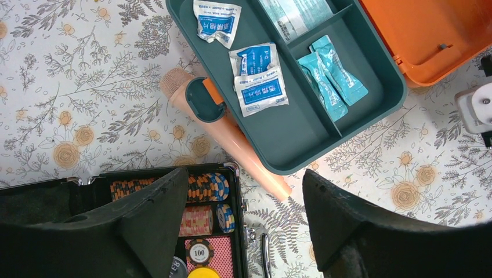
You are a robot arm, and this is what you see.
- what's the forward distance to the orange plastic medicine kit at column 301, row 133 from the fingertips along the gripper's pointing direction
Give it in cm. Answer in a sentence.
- In the gripper's forward direction, the gap from the tips to the orange plastic medicine kit at column 301, row 133 measures 9.3 cm.
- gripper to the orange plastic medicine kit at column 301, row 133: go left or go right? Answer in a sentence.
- For alignment with the orange plastic medicine kit at column 301, row 133, the direction of travel is right.
